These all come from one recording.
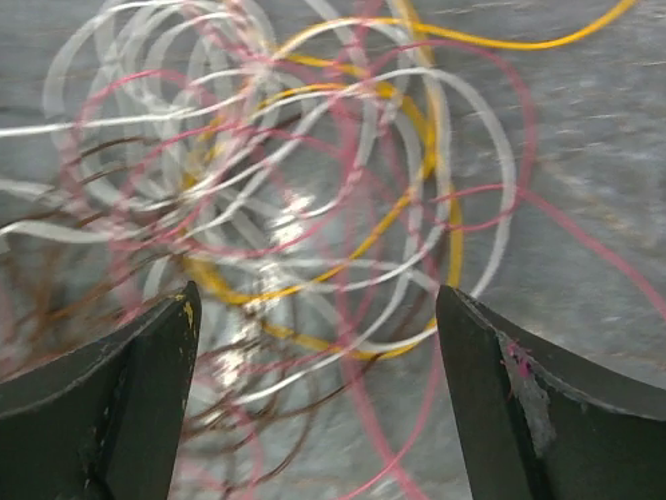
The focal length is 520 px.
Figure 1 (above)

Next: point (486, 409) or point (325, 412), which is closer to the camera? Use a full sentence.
Comparing point (486, 409) and point (325, 412), the smaller distance from the camera belongs to point (486, 409).

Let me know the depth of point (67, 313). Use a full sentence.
From the lens, point (67, 313) is about 22.8cm away.

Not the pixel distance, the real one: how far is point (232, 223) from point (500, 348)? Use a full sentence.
The real-world distance between point (232, 223) and point (500, 348) is approximately 13.5cm.

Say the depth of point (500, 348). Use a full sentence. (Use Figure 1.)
The distance between the lens and point (500, 348) is 10.0cm.

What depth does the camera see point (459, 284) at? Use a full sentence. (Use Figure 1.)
The z-distance from the camera to point (459, 284) is 19.3cm.

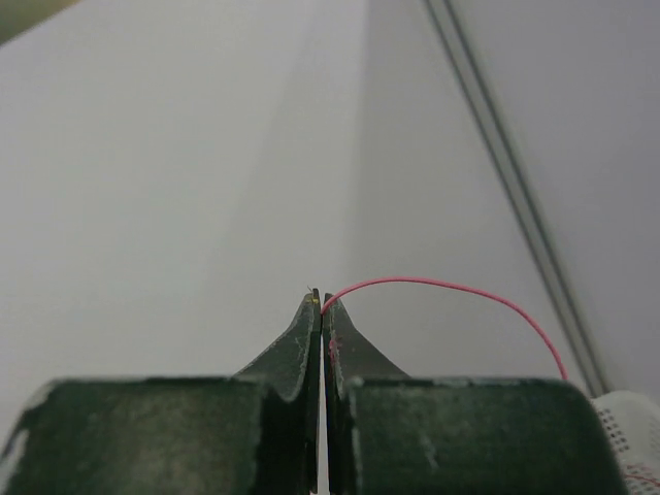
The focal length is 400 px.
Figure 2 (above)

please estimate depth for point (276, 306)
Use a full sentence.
The camera depth at point (276, 306) is 54.6cm.

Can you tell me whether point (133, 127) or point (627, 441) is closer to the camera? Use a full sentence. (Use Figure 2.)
Weighing point (133, 127) against point (627, 441) for camera distance, the nearer is point (133, 127).

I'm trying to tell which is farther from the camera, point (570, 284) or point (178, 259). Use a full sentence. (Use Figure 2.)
Of the pair point (570, 284) and point (178, 259), the one farther out is point (570, 284).

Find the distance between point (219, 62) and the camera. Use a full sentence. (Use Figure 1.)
Point (219, 62) lies at roughly 21.3cm from the camera.

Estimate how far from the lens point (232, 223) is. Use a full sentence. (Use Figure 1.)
The distance from the camera to point (232, 223) is 21.1cm.

